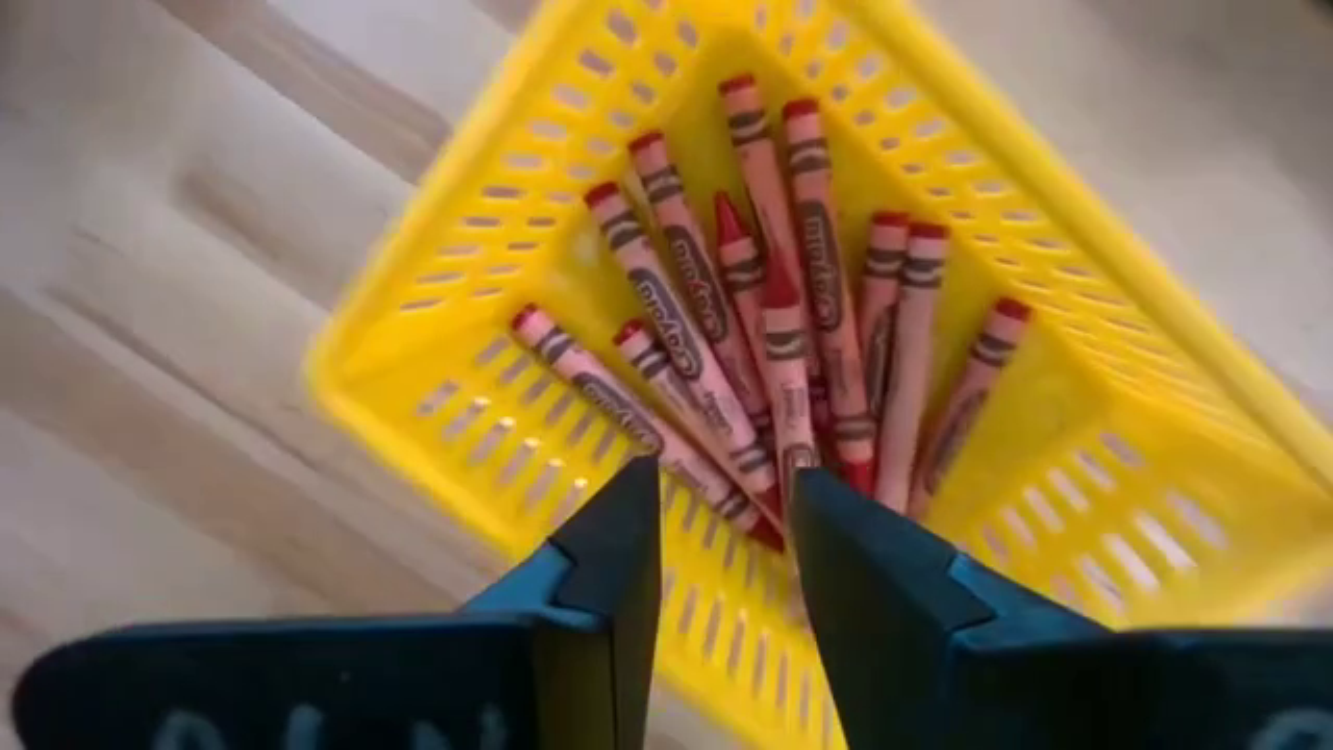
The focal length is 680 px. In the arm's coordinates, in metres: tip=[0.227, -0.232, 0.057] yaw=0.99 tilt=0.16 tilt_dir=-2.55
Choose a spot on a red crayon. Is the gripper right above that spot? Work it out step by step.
Red crayon: pixel (711, 305)
Where the gripper would land: (759, 392)
Error right in the image ≈ -0.011 m
Error up in the image ≈ 0.020 m
Image right, in the arm's axes = (cos(yaw), sin(yaw)) = (cos(0.99), sin(0.99)) = (0.549, 0.836)
Image up, in the arm's axes = (-sin(yaw), cos(yaw)) = (-0.836, 0.549)
Move = error right × image right + error up × image up = -0.011 × (0.549, 0.836) + 0.020 × (-0.836, 0.549) = (-0.023, 0.002) m
New position = tip + move = (0.227, -0.232) + (-0.023, 0.002) = (0.204, -0.230) m
Distance to move = √((-0.023)² + 0.002²) = 0.023 m
Lined up (within 0.02 m)? 0.023 ≥ 0.02, so no
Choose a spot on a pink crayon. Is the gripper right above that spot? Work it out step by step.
Pink crayon: pixel (1007, 323)
Where the gripper would land: (759, 392)
Error right in the image ≈ 0.054 m
Error up in the image ≈ 0.018 m
Image right, in the arm's axes = (cos(yaw), sin(yaw)) = (cos(0.99), sin(0.99)) = (0.549, 0.836)
Image up, in the arm's axes = (-sin(yaw), cos(yaw)) = (-0.836, 0.549)
Move = error right × image right + error up × image up = 0.054 × (0.549, 0.836) + 0.018 × (-0.836, 0.549) = (0.015, 0.055) m
New position = tip + move = (0.227, -0.232) + (0.015, 0.055) = (0.242, -0.177) m
Distance to move = √(0.015² + 0.055²) = 0.057 m
Lined up (within 0.02 m)? 0.057 ≥ 0.02, so no
